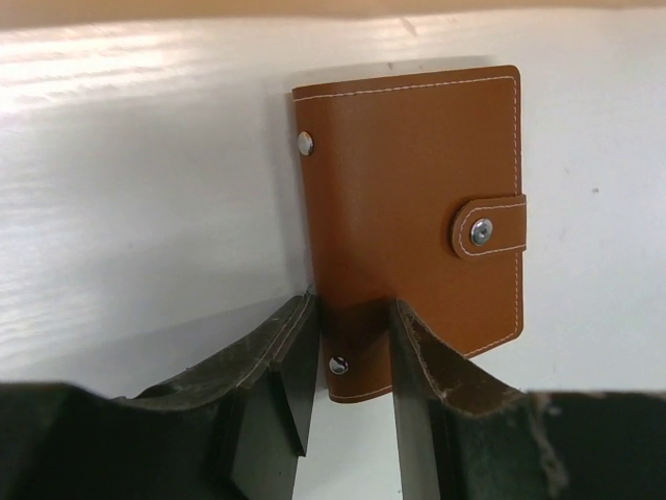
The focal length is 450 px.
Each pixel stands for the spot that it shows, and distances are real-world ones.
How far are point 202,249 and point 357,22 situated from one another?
84mm

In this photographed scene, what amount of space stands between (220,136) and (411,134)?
0.057m

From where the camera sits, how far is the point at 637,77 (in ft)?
0.632

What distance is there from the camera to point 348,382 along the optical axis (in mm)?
150

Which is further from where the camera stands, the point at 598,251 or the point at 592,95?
the point at 598,251

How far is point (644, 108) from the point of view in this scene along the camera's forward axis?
199 millimetres

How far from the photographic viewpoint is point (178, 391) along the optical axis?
0.242 ft

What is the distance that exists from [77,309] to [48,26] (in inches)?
2.78

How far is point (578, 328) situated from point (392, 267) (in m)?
0.129

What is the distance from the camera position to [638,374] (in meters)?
0.247

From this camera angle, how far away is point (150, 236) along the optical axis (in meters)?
0.130

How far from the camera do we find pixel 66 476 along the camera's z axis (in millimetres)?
34

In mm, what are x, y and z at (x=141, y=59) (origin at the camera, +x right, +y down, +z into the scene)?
(-49, -49, 119)

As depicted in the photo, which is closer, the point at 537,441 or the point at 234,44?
the point at 537,441

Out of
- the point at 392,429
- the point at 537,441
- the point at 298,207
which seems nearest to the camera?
the point at 537,441

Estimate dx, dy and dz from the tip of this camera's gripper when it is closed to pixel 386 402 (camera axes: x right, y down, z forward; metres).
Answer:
(0.015, 0.042, 0.028)

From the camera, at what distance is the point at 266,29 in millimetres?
129

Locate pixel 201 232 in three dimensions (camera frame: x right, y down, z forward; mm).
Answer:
(-38, -5, 135)

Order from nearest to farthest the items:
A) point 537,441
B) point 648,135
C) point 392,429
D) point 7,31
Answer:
point 537,441 < point 7,31 < point 392,429 < point 648,135

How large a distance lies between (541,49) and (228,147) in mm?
126

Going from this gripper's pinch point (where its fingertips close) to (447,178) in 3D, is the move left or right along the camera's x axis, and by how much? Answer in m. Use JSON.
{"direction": "right", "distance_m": 0.031}

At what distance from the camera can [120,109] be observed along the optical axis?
120mm

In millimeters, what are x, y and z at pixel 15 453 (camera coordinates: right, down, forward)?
(-22, 14, 32)

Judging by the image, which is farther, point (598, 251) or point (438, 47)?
point (598, 251)

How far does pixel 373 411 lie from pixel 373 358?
0.036 metres

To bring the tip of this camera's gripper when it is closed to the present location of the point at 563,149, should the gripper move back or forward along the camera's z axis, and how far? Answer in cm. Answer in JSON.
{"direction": "forward", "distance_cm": 3.5}

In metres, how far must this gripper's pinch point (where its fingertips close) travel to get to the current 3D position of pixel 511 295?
0.066
